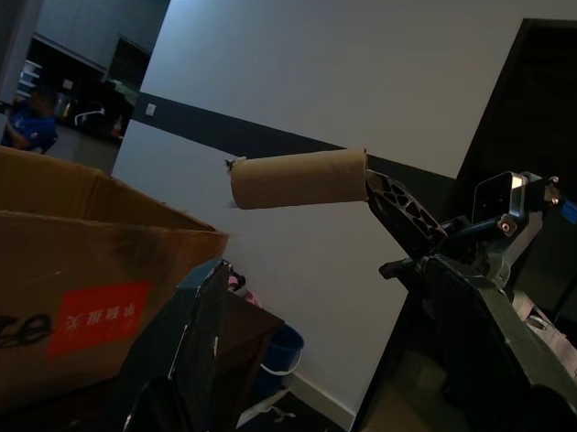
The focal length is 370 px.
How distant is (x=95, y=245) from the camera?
300 millimetres

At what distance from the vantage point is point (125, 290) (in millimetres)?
344

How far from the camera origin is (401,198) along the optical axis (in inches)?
8.51

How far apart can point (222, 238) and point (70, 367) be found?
0.640 feet

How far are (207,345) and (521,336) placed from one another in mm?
66

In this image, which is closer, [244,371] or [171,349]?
[171,349]

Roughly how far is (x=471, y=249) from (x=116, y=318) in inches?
12.05

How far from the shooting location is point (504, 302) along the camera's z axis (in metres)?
0.080

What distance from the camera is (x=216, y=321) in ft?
0.313

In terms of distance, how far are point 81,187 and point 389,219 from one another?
504 millimetres

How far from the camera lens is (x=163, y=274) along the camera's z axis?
14.83 inches

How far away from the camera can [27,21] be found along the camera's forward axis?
1.190m

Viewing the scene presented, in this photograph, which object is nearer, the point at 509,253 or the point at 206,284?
the point at 206,284

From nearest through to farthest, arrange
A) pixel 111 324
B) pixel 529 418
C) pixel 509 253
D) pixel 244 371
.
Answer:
1. pixel 529 418
2. pixel 509 253
3. pixel 111 324
4. pixel 244 371

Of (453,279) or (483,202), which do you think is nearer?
(453,279)

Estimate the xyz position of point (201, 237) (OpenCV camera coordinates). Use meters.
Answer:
(-0.095, 0.023, 0.407)

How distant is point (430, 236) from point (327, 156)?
0.075m

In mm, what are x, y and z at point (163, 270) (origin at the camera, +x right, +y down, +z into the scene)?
(-125, 55, 375)

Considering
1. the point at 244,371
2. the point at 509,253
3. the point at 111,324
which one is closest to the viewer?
the point at 509,253

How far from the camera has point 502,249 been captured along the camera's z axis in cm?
20.3

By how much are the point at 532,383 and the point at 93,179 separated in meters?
0.619

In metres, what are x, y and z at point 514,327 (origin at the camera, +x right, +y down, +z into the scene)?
(0.045, 0.022, 0.074)

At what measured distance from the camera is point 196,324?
0.080m
